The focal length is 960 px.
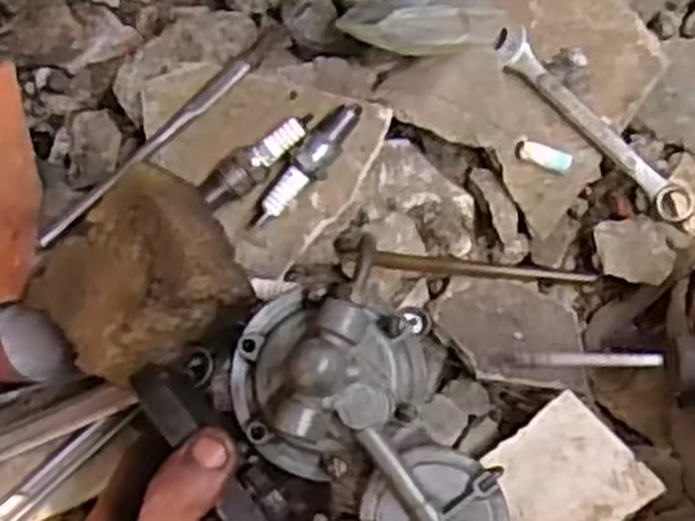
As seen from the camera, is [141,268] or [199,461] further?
[141,268]

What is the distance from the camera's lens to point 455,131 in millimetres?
487

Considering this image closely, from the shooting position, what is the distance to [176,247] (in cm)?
42.5

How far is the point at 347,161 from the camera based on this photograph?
476 millimetres

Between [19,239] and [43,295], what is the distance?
0.102 ft

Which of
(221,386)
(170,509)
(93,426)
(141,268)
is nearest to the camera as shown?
(170,509)

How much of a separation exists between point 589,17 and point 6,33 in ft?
1.020

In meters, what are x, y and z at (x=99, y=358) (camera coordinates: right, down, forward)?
(-0.111, 0.044, 0.432)

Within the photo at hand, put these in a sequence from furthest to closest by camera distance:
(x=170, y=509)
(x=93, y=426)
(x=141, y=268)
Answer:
(x=93, y=426) > (x=141, y=268) > (x=170, y=509)

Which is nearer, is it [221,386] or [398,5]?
[221,386]

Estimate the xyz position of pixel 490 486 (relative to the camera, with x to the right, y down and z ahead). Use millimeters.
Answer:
(54, 85, 364)

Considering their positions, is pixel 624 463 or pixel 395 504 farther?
pixel 624 463

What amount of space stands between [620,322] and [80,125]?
0.304 m

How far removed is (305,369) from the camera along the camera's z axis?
33.5cm

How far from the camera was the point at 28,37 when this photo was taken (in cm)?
51.5

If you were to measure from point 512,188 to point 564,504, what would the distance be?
163mm

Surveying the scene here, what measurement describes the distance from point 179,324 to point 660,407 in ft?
0.799

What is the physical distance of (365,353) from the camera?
37.5cm

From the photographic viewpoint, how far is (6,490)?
1.592 ft

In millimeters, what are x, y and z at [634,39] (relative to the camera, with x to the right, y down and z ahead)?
(147, -114, 496)

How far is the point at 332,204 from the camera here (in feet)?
1.575

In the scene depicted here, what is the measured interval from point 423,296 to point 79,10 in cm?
24.6

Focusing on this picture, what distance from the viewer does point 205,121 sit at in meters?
0.489
